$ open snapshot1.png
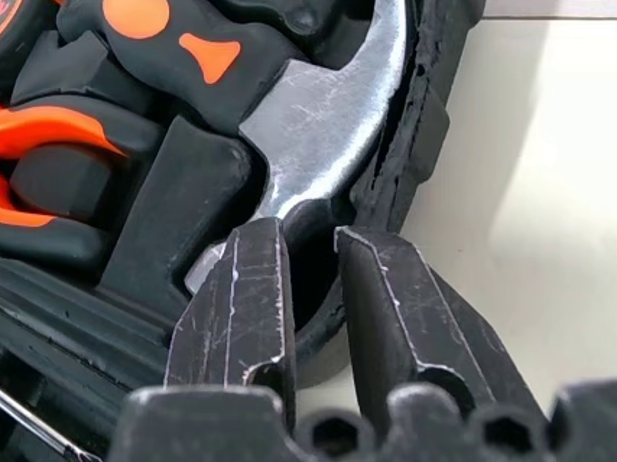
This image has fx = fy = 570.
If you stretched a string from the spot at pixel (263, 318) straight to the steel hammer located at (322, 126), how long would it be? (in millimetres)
74
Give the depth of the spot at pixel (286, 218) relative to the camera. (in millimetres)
114
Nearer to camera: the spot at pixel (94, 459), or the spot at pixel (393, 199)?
spot at pixel (393, 199)
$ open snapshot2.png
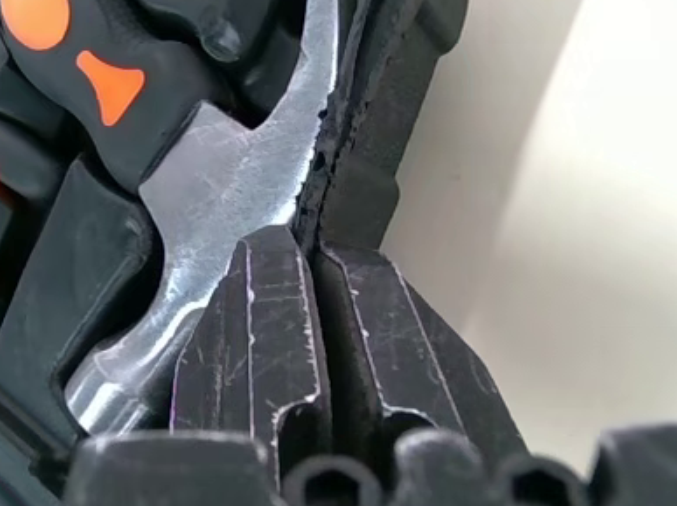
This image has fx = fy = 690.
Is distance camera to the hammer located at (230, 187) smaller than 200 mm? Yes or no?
Yes.
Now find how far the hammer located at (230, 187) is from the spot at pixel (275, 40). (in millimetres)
35
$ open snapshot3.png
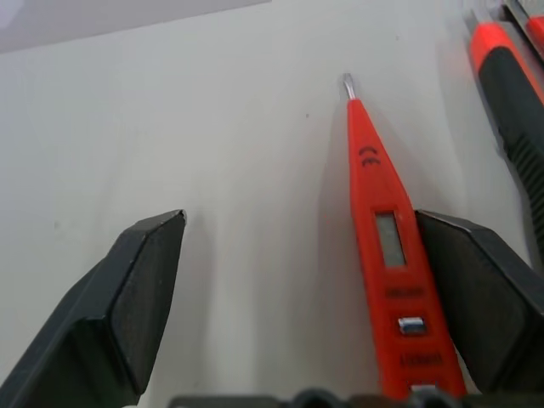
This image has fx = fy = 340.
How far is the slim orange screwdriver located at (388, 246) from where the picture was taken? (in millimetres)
88
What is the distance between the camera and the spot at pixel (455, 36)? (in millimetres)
141
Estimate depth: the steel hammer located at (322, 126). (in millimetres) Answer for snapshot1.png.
132
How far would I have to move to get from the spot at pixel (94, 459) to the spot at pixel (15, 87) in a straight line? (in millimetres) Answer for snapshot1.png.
146
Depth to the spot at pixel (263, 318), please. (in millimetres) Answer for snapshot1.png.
66
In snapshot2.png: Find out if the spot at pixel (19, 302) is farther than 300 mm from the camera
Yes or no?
No.
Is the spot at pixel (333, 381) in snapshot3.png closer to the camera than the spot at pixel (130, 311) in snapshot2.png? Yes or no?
Yes.
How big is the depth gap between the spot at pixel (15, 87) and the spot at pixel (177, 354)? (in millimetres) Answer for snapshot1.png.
147
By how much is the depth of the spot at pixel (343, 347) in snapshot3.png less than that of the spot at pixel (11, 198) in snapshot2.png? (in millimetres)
70
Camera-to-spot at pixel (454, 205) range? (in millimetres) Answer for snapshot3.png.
104
